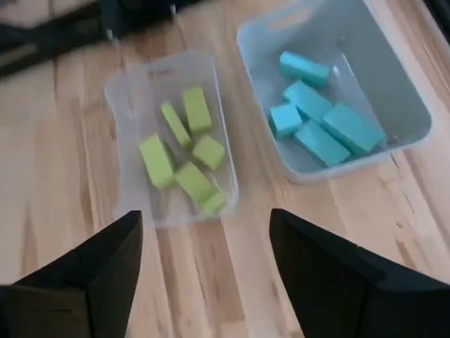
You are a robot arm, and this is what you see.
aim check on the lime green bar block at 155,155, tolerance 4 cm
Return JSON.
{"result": false}
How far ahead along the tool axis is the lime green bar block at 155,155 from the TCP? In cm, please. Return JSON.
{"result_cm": 27.7}
